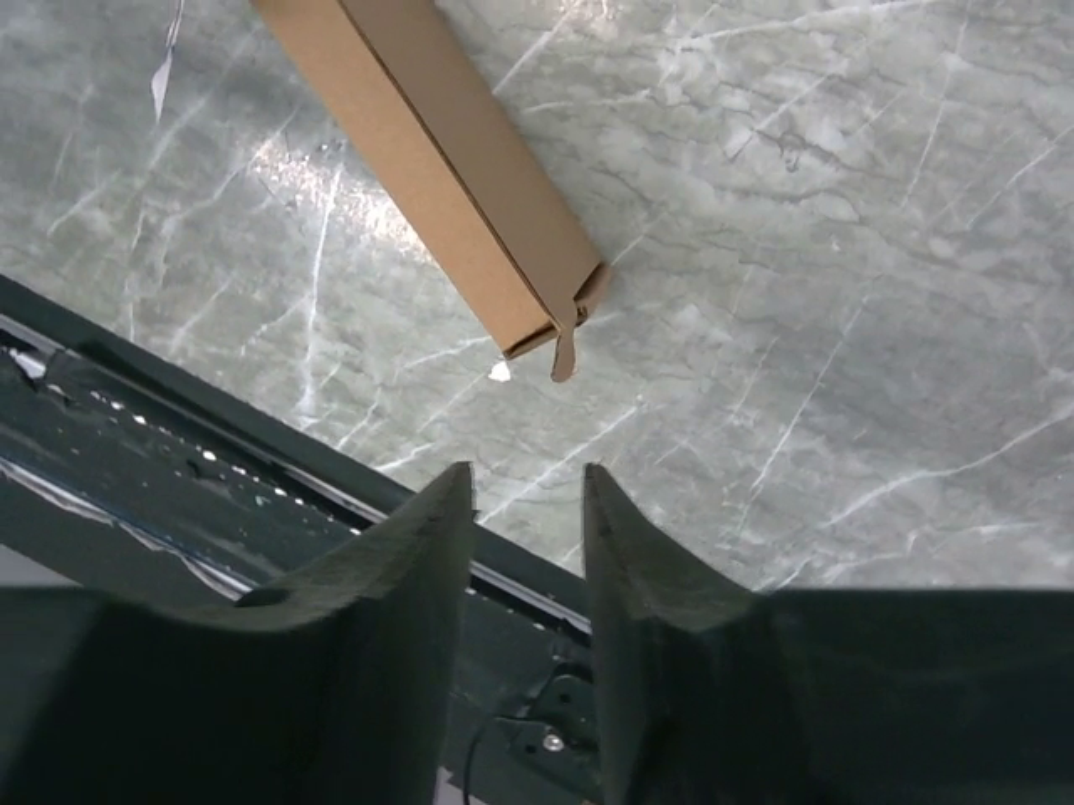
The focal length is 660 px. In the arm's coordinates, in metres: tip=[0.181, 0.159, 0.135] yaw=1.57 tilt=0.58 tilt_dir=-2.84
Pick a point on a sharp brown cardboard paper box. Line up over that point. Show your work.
Sharp brown cardboard paper box: pixel (386, 66)
Where the gripper would land: (599, 345)
Offset right in the image ≈ -0.045 m
Offset up in the image ≈ 0.091 m
Image right, in the arm's axes = (cos(yaw), sin(yaw)) = (cos(1.57), sin(1.57)) = (0.001, 1.000)
Image up, in the arm's axes = (-sin(yaw), cos(yaw)) = (-1.000, 0.001)
Move = offset right * image right + offset up * image up = -0.045 * (0.001, 1.000) + 0.091 * (-1.000, 0.001) = (-0.091, -0.045) m
Target = tip + move = (0.181, 0.159) + (-0.091, -0.045) = (0.090, 0.114) m
Length of the move = sqrt((-0.091)^2 + (-0.045)^2) = 0.102 m
Lined up already (within 0.02 m)? 0.102 >= 0.02, so no
